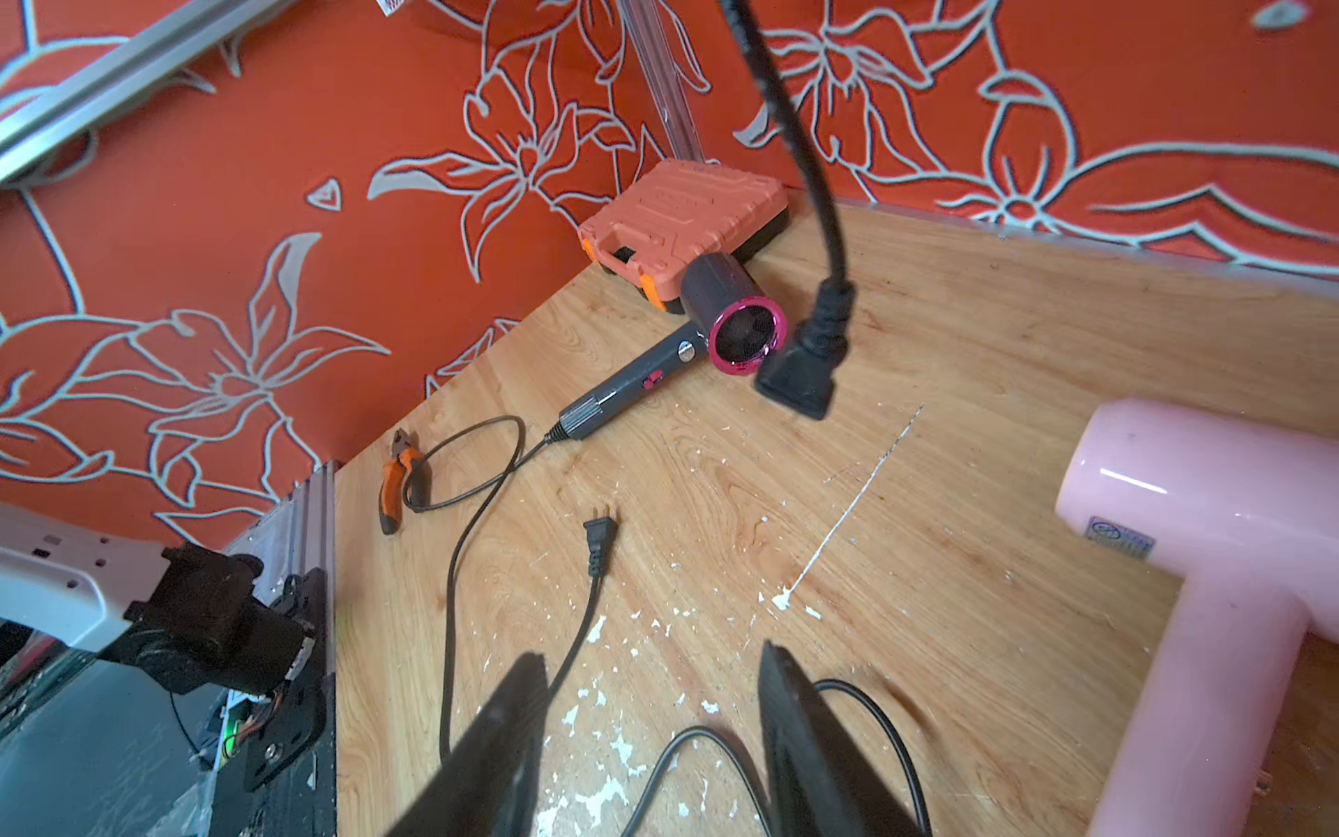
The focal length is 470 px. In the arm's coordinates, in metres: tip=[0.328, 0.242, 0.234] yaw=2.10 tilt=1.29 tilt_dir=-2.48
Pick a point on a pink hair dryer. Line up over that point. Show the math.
Pink hair dryer: at (1194, 522)
Spot straight below the gripper: (825, 825)
Offset right in the image ≈ 0.188 m
Offset up in the image ≈ 0.084 m
Image right, in the arm's axes = (cos(yaw), sin(yaw)) = (cos(2.10), sin(2.10)) = (-0.505, 0.863)
Image up, in the arm's axes = (-sin(yaw), cos(yaw)) = (-0.863, -0.505)
Move = offset right × image right + offset up × image up = 0.188 × (-0.505, 0.863) + 0.084 × (-0.863, -0.505) = (-0.167, 0.120) m
Goal = tip + move = (0.328, 0.242) + (-0.167, 0.120) = (0.161, 0.362) m
Length of the move = √((-0.167)² + 0.120²) = 0.206 m
Lined up before moving (within 0.02 m)? 0.206 ≥ 0.02, so no
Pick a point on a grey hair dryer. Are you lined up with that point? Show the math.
Grey hair dryer: at (724, 312)
Spot straight below the gripper: (825, 825)
Offset right in the image ≈ 0.002 m
Offset up in the image ≈ 0.314 m
Image right, in the arm's axes = (cos(yaw), sin(yaw)) = (cos(2.10), sin(2.10)) = (-0.505, 0.863)
Image up, in the arm's axes = (-sin(yaw), cos(yaw)) = (-0.863, -0.505)
Move = offset right × image right + offset up × image up = 0.002 × (-0.505, 0.863) + 0.314 × (-0.863, -0.505) = (-0.272, -0.157) m
Goal = tip + move = (0.328, 0.242) + (-0.272, -0.157) = (0.056, 0.085) m
Length of the move = √((-0.272)² + (-0.157)²) = 0.314 m
Lined up (within 0.02 m)? 0.314 ≥ 0.02, so no
